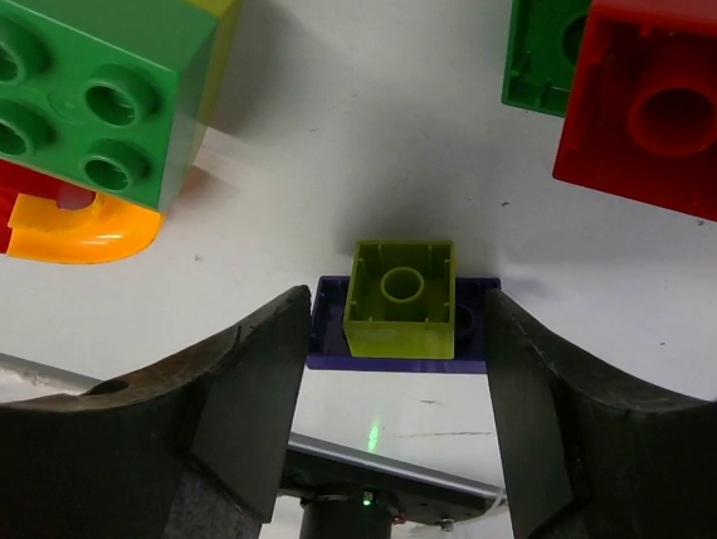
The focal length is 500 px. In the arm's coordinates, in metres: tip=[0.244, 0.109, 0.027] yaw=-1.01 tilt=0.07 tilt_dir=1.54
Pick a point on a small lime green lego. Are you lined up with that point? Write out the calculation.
Small lime green lego: pixel (403, 296)
Where the gripper would land: (394, 297)
Offset right in the picture ≈ 0.002 m
Offset up in the picture ≈ -0.005 m
Picture right, in the arm's axes = (cos(yaw), sin(yaw)) = (cos(-1.01), sin(-1.01)) = (0.532, -0.847)
Picture up, in the arm's axes = (-sin(yaw), cos(yaw)) = (0.847, 0.532)
Move = offset right * picture right + offset up * picture up = 0.002 * (0.532, -0.847) + (-0.005) * (0.847, 0.532) = (-0.003, -0.004) m
New position = tip + move = (0.244, 0.109) + (-0.003, -0.004) = (0.241, 0.105) m
Length of the move = sqrt((-0.003)^2 + (-0.004)^2) = 0.005 m
Lined up (within 0.02 m)? 0.005 < 0.02, so yes
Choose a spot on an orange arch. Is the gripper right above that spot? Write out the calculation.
Orange arch: pixel (88, 233)
Where the gripper would land: (394, 297)
Offset right in the picture ≈ -0.079 m
Offset up in the picture ≈ 0.030 m
Picture right, in the arm's axes = (cos(yaw), sin(yaw)) = (cos(-1.01), sin(-1.01)) = (0.532, -0.847)
Picture up, in the arm's axes = (-sin(yaw), cos(yaw)) = (0.847, 0.532)
Move = offset right * picture right + offset up * picture up = -0.079 * (0.532, -0.847) + 0.030 * (0.847, 0.532) = (-0.017, 0.083) m
New position = tip + move = (0.244, 0.109) + (-0.017, 0.083) = (0.227, 0.192) m
Length of the move = sqrt((-0.017)^2 + 0.083^2) = 0.085 m
Lined up (within 0.02 m)? 0.085 >= 0.02, so no
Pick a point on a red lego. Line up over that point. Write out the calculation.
Red lego: pixel (679, 102)
Where the gripper would land: (394, 297)
Offset right in the picture ≈ 0.048 m
Offset up in the picture ≈ 0.080 m
Picture right, in the arm's axes = (cos(yaw), sin(yaw)) = (cos(-1.01), sin(-1.01)) = (0.532, -0.847)
Picture up, in the arm's axes = (-sin(yaw), cos(yaw)) = (0.847, 0.532)
Move = offset right * picture right + offset up * picture up = 0.048 * (0.532, -0.847) + 0.080 * (0.847, 0.532) = (0.093, 0.002) m
New position = tip + move = (0.244, 0.109) + (0.093, 0.002) = (0.337, 0.111) m
Length of the move = sqrt(0.093^2 + 0.002^2) = 0.093 m
Lined up to begin with (within 0.02 m)? 0.093 >= 0.02, so no
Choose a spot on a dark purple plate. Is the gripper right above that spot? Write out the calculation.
Dark purple plate: pixel (330, 338)
Where the gripper would land: (394, 297)
Offset right in the picture ≈ -0.023 m
Offset up in the picture ≈ -0.019 m
Picture right, in the arm's axes = (cos(yaw), sin(yaw)) = (cos(-1.01), sin(-1.01)) = (0.532, -0.847)
Picture up, in the arm's axes = (-sin(yaw), cos(yaw)) = (0.847, 0.532)
Move = offset right * picture right + offset up * picture up = -0.023 * (0.532, -0.847) + (-0.019) * (0.847, 0.532) = (-0.028, 0.009) m
New position = tip + move = (0.244, 0.109) + (-0.028, 0.009) = (0.216, 0.118) m
Length of the move = sqrt((-0.028)^2 + 0.009^2) = 0.029 m
Lined up (within 0.02 m)? 0.029 >= 0.02, so no
